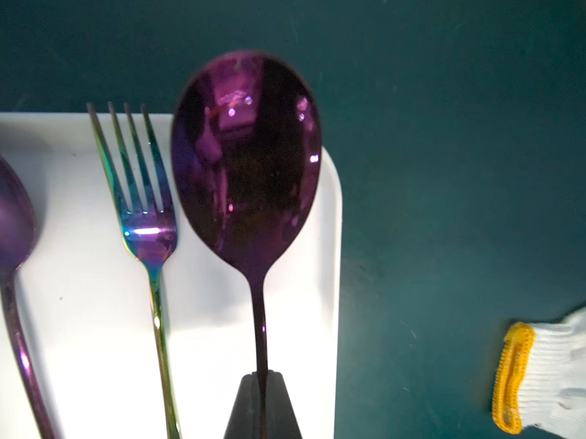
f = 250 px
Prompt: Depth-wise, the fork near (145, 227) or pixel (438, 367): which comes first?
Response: The fork near (145, 227) sits closer.

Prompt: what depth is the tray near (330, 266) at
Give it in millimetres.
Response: Looks like 131 millimetres.

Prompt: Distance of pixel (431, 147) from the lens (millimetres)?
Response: It's about 145 millimetres away.

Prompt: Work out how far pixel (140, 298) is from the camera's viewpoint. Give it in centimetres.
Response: Somewhere near 11.3 centimetres.

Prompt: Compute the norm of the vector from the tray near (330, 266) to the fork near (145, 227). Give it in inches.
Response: My estimate is 3.6 inches.

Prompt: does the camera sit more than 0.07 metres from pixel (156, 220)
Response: Yes

